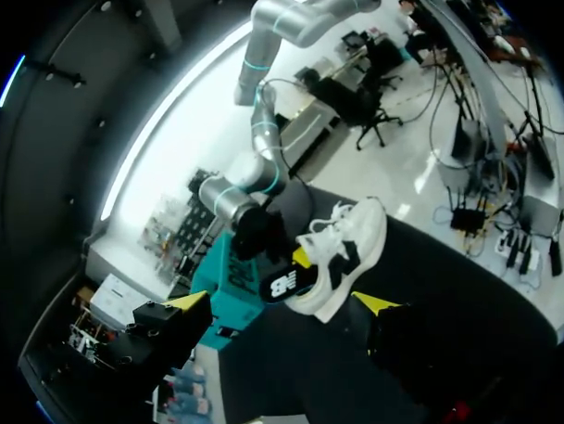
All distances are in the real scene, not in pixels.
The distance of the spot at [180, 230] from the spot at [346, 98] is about 9 ft.
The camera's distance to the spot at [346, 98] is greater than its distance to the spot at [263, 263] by 3 ft.
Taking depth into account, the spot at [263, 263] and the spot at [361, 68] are 11 ft apart.
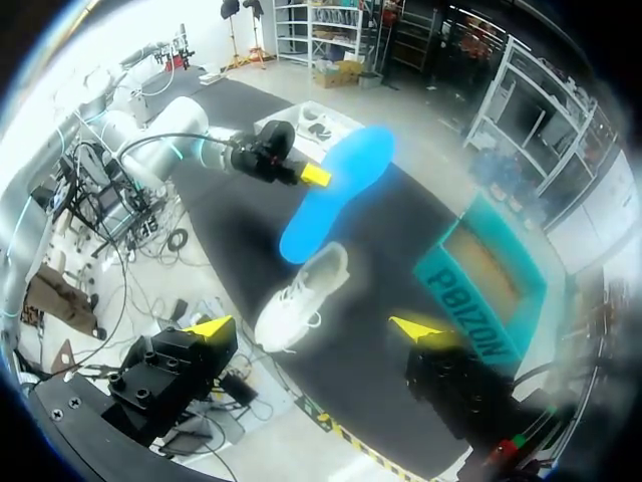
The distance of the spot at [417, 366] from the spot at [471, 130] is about 10 ft.
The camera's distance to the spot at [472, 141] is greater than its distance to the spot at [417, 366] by 6 ft.
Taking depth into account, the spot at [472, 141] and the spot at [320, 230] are 10 ft apart.
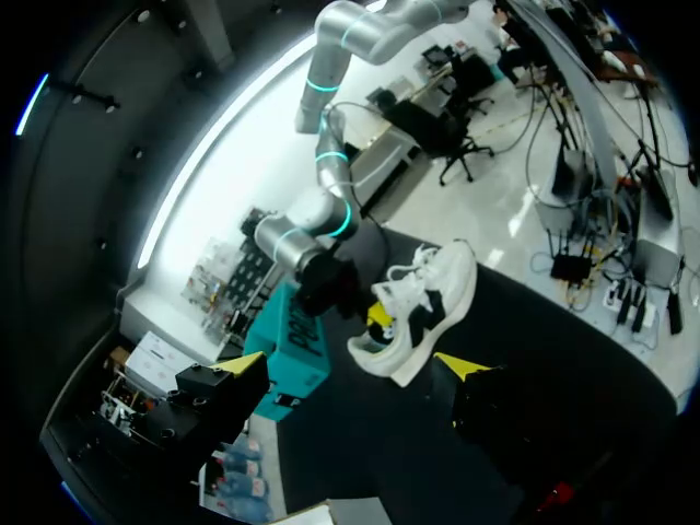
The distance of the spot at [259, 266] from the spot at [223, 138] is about 6 ft.
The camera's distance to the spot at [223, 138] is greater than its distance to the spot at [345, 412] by 7 ft.
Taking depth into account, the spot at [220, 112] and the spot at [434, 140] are 8 ft apart.
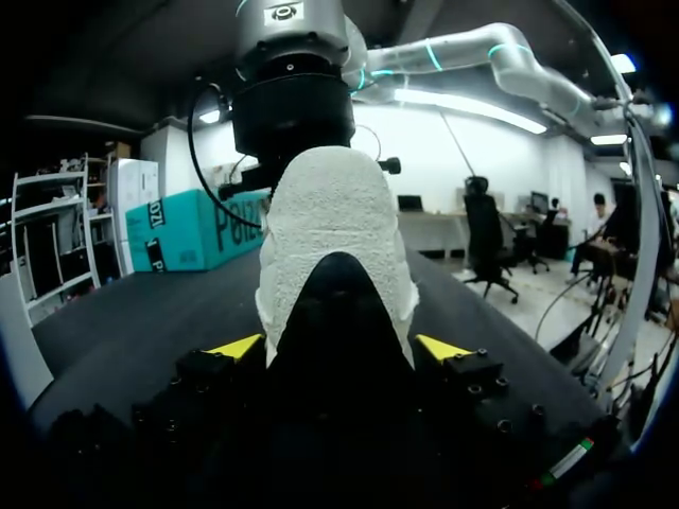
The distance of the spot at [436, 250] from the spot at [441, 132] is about 6 ft.
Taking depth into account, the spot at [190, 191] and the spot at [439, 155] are 11 ft apart.
